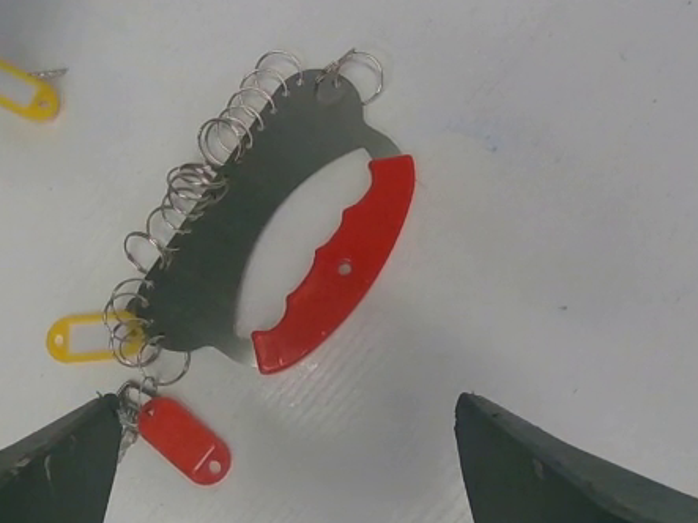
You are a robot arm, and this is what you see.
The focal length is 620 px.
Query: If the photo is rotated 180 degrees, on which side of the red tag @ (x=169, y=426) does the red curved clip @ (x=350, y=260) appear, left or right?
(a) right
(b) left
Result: (b) left
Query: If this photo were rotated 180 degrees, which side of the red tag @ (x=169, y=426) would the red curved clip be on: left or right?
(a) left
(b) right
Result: (a) left
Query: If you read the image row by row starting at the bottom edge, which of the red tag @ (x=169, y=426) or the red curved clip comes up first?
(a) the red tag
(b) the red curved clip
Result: (a) the red tag
